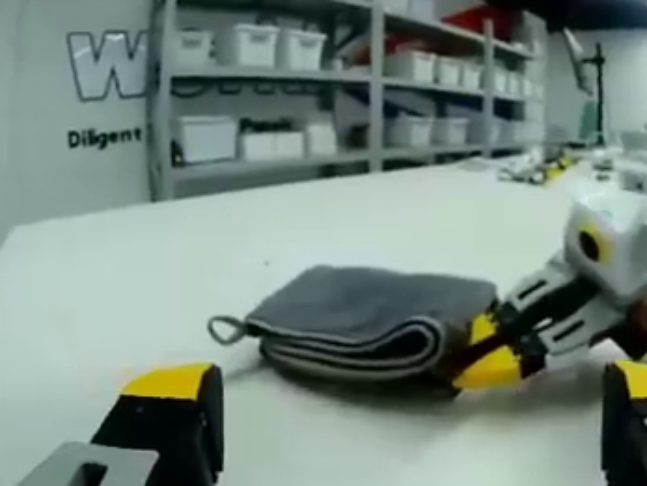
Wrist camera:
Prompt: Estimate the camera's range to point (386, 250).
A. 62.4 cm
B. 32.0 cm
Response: A.

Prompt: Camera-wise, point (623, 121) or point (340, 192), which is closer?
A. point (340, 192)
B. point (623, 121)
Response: A.

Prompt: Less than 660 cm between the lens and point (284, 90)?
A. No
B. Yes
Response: B.

